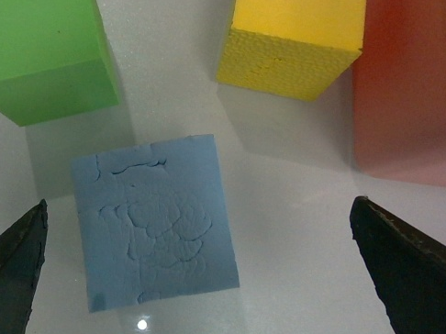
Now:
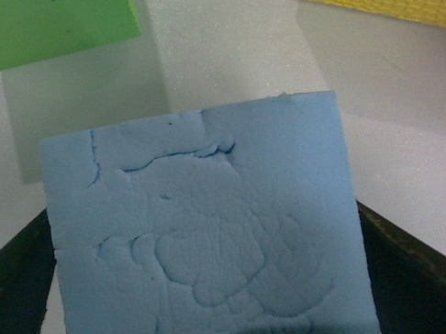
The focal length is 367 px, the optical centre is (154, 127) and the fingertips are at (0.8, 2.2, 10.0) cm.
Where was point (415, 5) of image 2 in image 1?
[280, 88]
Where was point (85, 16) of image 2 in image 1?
[87, 94]
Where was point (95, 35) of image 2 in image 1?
[91, 104]
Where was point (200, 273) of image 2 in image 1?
[149, 222]
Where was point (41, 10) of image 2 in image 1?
[63, 91]
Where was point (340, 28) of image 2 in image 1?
[243, 100]
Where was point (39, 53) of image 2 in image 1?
[54, 114]
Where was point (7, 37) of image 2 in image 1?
[38, 105]
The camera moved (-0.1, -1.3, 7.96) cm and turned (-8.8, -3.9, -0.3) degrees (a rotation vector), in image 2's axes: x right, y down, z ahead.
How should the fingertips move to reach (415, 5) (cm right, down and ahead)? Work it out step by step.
In image 1: (280, 88)
Lens distortion: small
Without the rotation = (280, 88) rotated by (8.8, 3.9, 0.3) degrees = (313, 28)
Shift in x = 313 - 415 = -102 px
Pixels from centre = 313 - 154 = 159 px
Depth = (focal length * move right - pixels from centre * move ahead) / shift = (367 * (-0.1) - 159 * 7.96) / (-102) = (-36.7 - 1265.64) / (-102) = -1302.34 / (-102) = 12.8 cm
Right of the camera = (x - centre x) * depth / focal length = (415 - 154) * 12.8 / 367 = 9.1 cm
Down from the camera = (y - centre y) * depth / focal length = (5 - 127) * 12.8 / 367 = -4.3 cm
Offset = (right, down, depth) - fingertips = (9.1, -4.3, 12.8) - (0.8, 2.2, 10.0) = (8.3, -6.5, 2.8) cm
Between the fingers? no
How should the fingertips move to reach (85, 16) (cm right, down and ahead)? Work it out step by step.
In image 1: (87, 94)
Lens distortion: small, but the point shifts too little to triangulate reliably
Depth by eye ≈ 12.1 cm
Right of the camera = (x - centre x) * depth / focal length = (85 - 154) * 12.1 / 367 = -2.3 cm
Down from the camera = (y - centre y) * depth / focal length = (16 - 127) * 12.1 / 367 = -3.7 cm
Offset = (right, down, depth) - fingertips = (-2.3, -3.7, 12.1) - (0.8, 2.2, 10.0) = (-3.1, -5.9, 2.1) cm
Between the fingers? no
